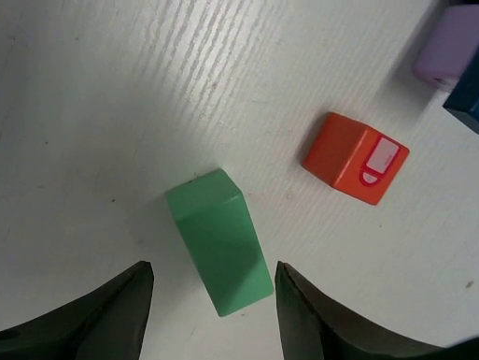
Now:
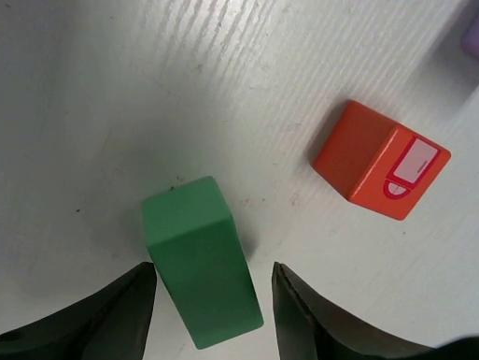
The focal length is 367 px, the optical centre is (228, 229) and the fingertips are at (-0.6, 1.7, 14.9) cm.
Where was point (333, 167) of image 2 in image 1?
[319, 164]
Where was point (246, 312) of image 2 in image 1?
[259, 278]
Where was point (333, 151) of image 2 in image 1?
[319, 151]
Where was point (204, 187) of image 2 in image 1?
[217, 176]
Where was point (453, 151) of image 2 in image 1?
[412, 150]
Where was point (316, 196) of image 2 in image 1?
[306, 192]
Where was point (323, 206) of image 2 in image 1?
[312, 200]
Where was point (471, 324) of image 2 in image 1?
[446, 315]
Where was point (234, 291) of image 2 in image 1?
[248, 258]
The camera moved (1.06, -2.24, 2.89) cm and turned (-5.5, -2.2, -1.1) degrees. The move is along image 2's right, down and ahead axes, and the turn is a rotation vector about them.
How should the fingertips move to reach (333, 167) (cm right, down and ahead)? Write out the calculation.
Same point in image 1: (319, 164)
Lens distortion: small
Without the rotation = (319, 164) rotated by (5.5, 2.2, 1.1) degrees = (338, 128)
Shift in y = 128 - 167 = -39 px
Pixels from centre = 128 - 229 = -101 px
Depth = (focal length * move down - pixels from centre * move ahead) / shift = (367 * (-2.24) - (-101) * 2.89) / (-39) = (-822.08 - (-291.89)) / (-39) = -530.19 / (-39) = 13.6 cm
Right of the camera = (x - centre x) * depth / focal length = (333 - 228) * 13.6 / 367 = 3.9 cm
Down from the camera = (y - centre y) * depth / focal length = (167 - 229) * 13.6 / 367 = -2.3 cm
Offset = (right, down, depth) - fingertips = (3.9, -2.3, 13.6) - (-0.6, 1.7, 14.9) = (4.5, -4.0, -1.3) cm
Between the fingers? no
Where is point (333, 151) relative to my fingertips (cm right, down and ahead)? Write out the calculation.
Same point in image 1: (319, 151)
Lens distortion: small
Without the rotation = (319, 151) rotated by (5.5, 2.2, 1.1) degrees = (339, 114)
Shift in y = 114 - 151 = -37 px
Pixels from centre = 114 - 229 = -115 px
Depth = (focal length * move down - pixels from centre * move ahead) / shift = (367 * (-2.24) - (-115) * 2.89) / (-37) = (-822.08 - (-332.35)) / (-37) = -489.73 / (-37) = 13.2 cm
Right of the camera = (x - centre x) * depth / focal length = (333 - 228) * 13.2 / 367 = 3.8 cm
Down from the camera = (y - centre y) * depth / focal length = (151 - 229) * 13.2 / 367 = -2.8 cm
Offset = (right, down, depth) - fingertips = (3.8, -2.8, 13.2) - (-0.6, 1.7, 14.9) = (4.4, -4.5, -1.7) cm
Between the fingers? no
